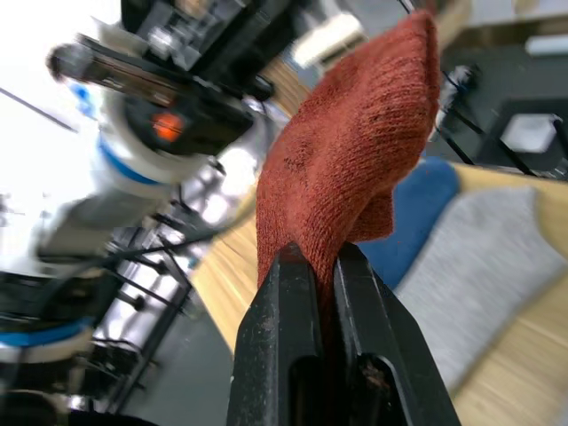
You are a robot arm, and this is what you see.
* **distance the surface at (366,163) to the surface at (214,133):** 4.2 in.
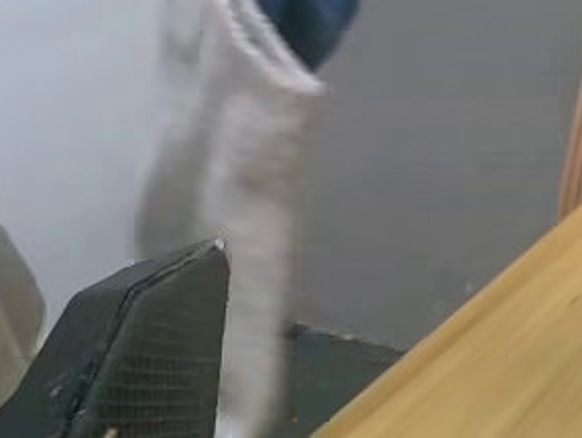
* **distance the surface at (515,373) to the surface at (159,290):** 13.5 in.
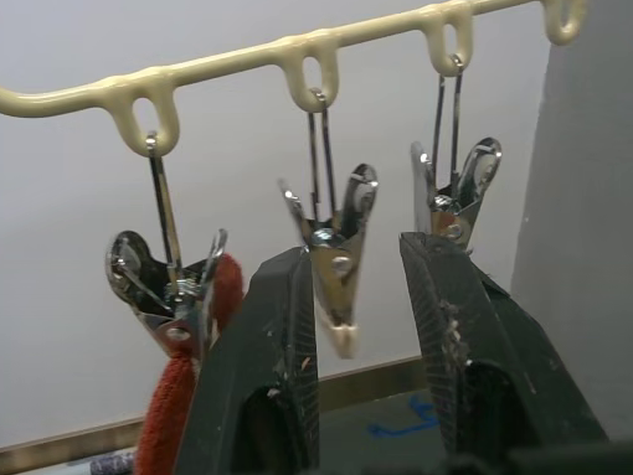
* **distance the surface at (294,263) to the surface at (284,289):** 0.4 in.
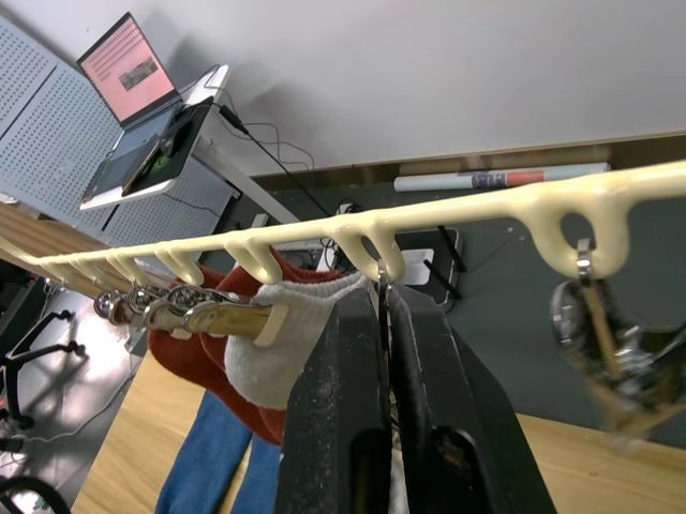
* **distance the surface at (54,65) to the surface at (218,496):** 65.0 in.
